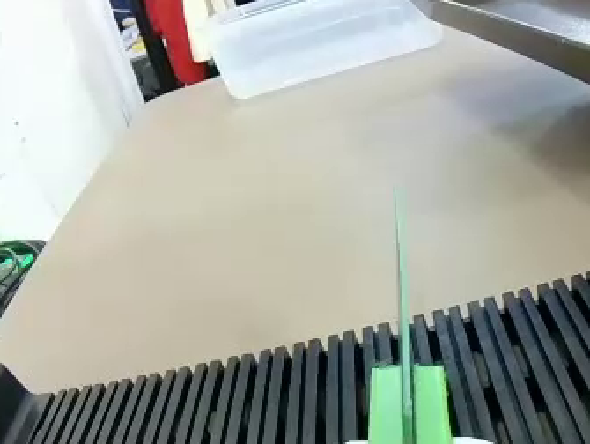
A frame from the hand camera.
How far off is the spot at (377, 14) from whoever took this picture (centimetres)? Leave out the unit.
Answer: 76.4
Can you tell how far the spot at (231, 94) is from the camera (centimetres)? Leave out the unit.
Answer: 88.7
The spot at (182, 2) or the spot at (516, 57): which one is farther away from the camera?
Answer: spot at (182, 2)
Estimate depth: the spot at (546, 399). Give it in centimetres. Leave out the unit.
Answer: 20.4
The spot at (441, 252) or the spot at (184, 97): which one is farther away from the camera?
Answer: spot at (184, 97)
